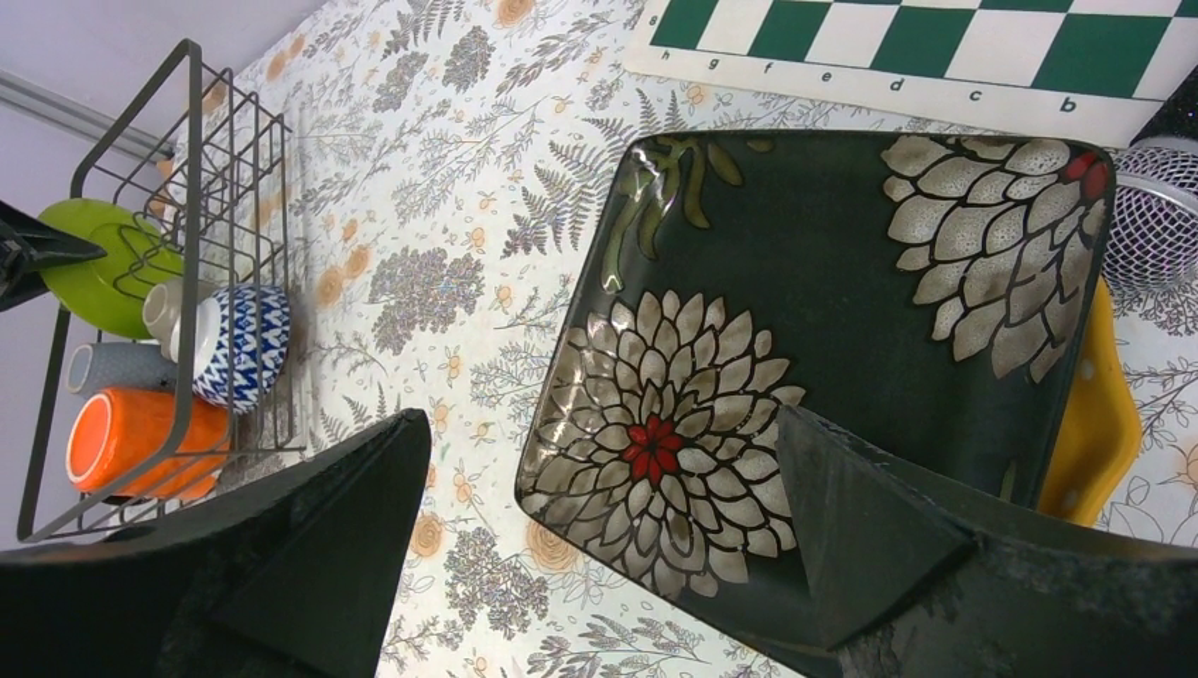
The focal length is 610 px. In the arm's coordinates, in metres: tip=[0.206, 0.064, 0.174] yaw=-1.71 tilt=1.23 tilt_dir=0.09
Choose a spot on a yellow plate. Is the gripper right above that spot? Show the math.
Yellow plate: at (1095, 451)
Spot straight below the gripper: (759, 459)
Gap right in the picture ≈ 0.106 m
Gap up in the picture ≈ -0.004 m
Picture right, in the arm's axes = (cos(yaw), sin(yaw)) = (cos(-1.71), sin(-1.71)) = (-0.139, -0.990)
Picture up, in the arm's axes = (-sin(yaw), cos(yaw)) = (0.990, -0.139)
Move = gap right · picture right + gap up · picture up = 0.106 · (-0.139, -0.990) + (-0.004) · (0.990, -0.139) = (-0.019, -0.104) m
Goal = tip + move = (0.206, 0.064) + (-0.019, -0.104) = (0.187, -0.040) m
Length of the move = √((-0.019)² + (-0.104)²) = 0.106 m
Lined up (within 0.02 m)? 0.106 ≥ 0.02, so no
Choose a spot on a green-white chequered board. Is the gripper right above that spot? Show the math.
Green-white chequered board: at (1024, 67)
Spot straight below the gripper: (759, 459)
Gap right in the picture ≈ 0.118 m
Gap up in the picture ≈ 0.173 m
Picture right, in the arm's axes = (cos(yaw), sin(yaw)) = (cos(-1.71), sin(-1.71)) = (-0.139, -0.990)
Picture up, in the arm's axes = (-sin(yaw), cos(yaw)) = (0.990, -0.139)
Move = gap right · picture right + gap up · picture up = 0.118 · (-0.139, -0.990) + 0.173 · (0.990, -0.139) = (0.155, -0.141) m
Goal = tip + move = (0.206, 0.064) + (0.155, -0.141) = (0.361, -0.077) m
Length of the move = √(0.155² + (-0.141)²) = 0.210 m
Lined up (within 0.02 m)? 0.210 ≥ 0.02, so no
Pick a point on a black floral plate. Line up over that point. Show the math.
Black floral plate: at (846, 271)
Spot straight below the gripper: (759, 459)
Gap right in the picture ≈ 0.041 m
Gap up in the picture ≈ 0.069 m
Picture right, in the arm's axes = (cos(yaw), sin(yaw)) = (cos(-1.71), sin(-1.71)) = (-0.139, -0.990)
Picture up, in the arm's axes = (-sin(yaw), cos(yaw)) = (0.990, -0.139)
Move = gap right · picture right + gap up · picture up = 0.041 · (-0.139, -0.990) + 0.069 · (0.990, -0.139) = (0.063, -0.050) m
Goal = tip + move = (0.206, 0.064) + (0.063, -0.050) = (0.269, 0.014) m
Length of the move = √(0.063² + (-0.050)²) = 0.080 m
Lined up to begin with (within 0.02 m)? 0.080 ≥ 0.02, so no
